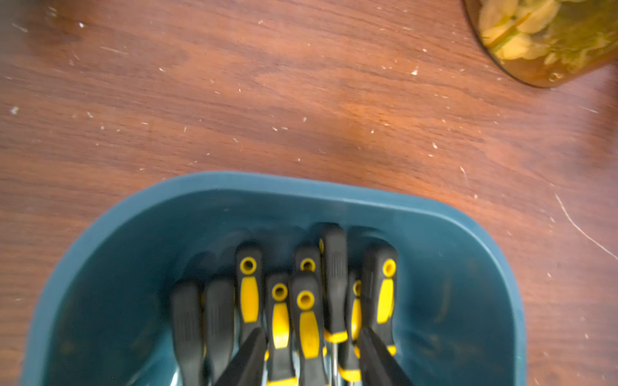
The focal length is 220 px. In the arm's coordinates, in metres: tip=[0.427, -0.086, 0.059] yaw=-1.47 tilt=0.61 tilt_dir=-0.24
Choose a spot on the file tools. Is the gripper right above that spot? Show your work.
File tools: at (308, 322)
Going straight down, the gripper lands at: (302, 319)
Error right in the image ≈ 0.003 m
Error up in the image ≈ -0.002 m
Image right, in the arm's axes = (cos(yaw), sin(yaw)) = (cos(-1.47), sin(-1.47)) = (0.101, -0.995)
Image up, in the arm's axes = (-sin(yaw), cos(yaw)) = (0.995, 0.101)
Move = error right · image right + error up · image up = 0.003 · (0.101, -0.995) + (-0.002) · (0.995, 0.101) = (-0.002, -0.003) m
Goal = tip + move = (0.427, -0.086) + (-0.002, -0.003) = (0.425, -0.089) m
Distance to move = √((-0.002)² + (-0.003)²) = 0.004 m
Lined up (within 0.02 m)? 0.004 < 0.02, so yes
